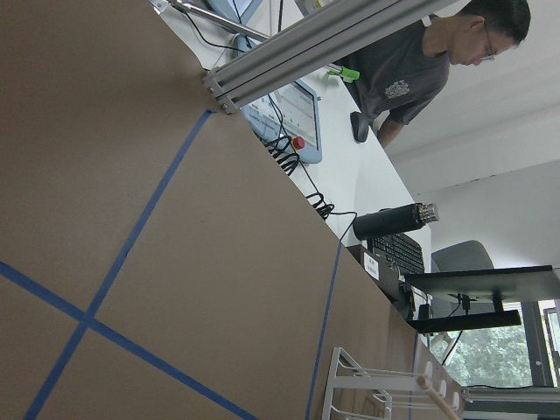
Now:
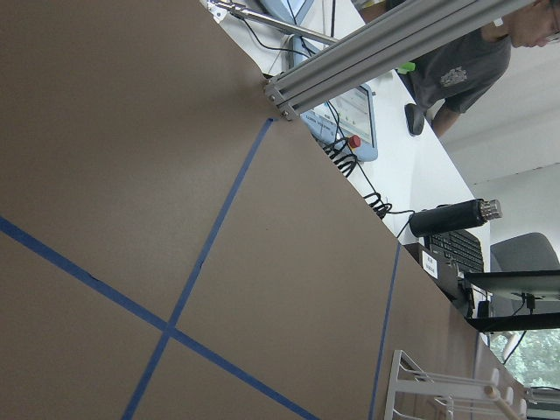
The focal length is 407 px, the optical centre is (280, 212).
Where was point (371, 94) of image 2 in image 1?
[316, 98]
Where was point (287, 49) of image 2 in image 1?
[232, 47]
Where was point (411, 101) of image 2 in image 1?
[357, 109]
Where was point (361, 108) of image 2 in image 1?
[306, 111]
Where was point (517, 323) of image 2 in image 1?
[453, 324]
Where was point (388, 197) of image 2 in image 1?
[332, 198]
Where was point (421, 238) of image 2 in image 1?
[364, 241]
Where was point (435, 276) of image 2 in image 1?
[376, 277]
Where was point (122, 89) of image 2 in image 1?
[44, 65]
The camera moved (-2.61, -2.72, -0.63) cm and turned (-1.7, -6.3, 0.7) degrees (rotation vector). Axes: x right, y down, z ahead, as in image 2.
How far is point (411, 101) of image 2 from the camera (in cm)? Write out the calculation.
Same point in image 1: (357, 109)
Lens distortion: small
Corrected for the turn = (357, 109) rotated by (1.7, 6.3, -0.7) degrees = (404, 92)
Disparity in y = 92 - 101 = -9 px, too small to triangulate
Depth ≈ 135.5 cm
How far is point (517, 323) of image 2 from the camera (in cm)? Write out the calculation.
Same point in image 1: (453, 324)
Lens distortion: small
Corrected for the turn = (453, 324) rotated by (1.7, 6.3, -0.7) degrees = (508, 314)
Disparity in x = 508 - 517 = -9 px, too small to triangulate
Depth ≈ 110.5 cm
